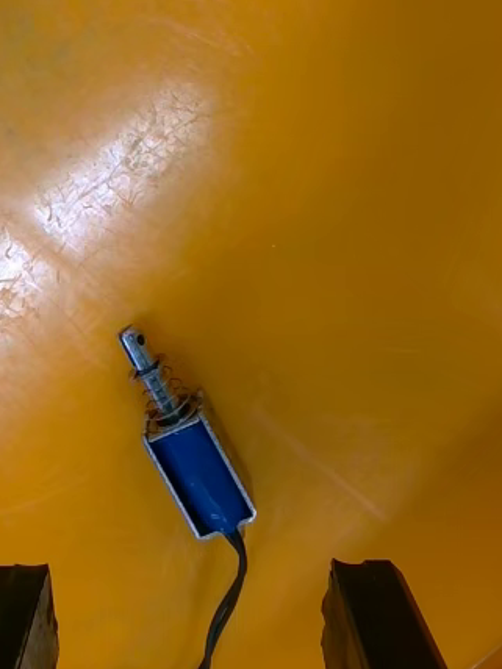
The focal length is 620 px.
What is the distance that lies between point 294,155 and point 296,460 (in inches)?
2.85

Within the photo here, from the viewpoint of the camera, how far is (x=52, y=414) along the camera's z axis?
0.145 meters

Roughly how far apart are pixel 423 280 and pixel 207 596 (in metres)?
0.098

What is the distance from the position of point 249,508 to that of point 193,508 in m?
0.013

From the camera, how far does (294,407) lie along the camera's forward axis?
0.487 feet

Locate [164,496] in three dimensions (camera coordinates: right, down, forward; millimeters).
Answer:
(-21, 40, 154)

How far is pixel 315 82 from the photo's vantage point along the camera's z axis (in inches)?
4.92

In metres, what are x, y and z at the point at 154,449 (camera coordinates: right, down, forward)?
(-0.022, 0.025, 0.137)

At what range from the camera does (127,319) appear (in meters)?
0.139

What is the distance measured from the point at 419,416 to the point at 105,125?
0.098 m

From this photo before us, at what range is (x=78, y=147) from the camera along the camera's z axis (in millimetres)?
126

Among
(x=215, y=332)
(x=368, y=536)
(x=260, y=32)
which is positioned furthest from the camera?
(x=368, y=536)

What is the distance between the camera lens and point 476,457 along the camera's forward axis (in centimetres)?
15.6

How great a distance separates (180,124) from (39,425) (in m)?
0.078

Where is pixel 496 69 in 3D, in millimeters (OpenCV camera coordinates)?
(50, -54, 127)

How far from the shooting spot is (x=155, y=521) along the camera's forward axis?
15.6 centimetres

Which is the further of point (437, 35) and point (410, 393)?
point (410, 393)

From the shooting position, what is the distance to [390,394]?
14.9cm

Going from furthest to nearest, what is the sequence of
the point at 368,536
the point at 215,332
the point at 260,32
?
the point at 368,536
the point at 215,332
the point at 260,32

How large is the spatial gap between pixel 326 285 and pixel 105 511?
0.078 m

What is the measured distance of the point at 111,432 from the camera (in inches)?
5.80

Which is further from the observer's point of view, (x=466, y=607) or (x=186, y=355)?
(x=466, y=607)

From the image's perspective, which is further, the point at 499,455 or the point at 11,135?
the point at 499,455
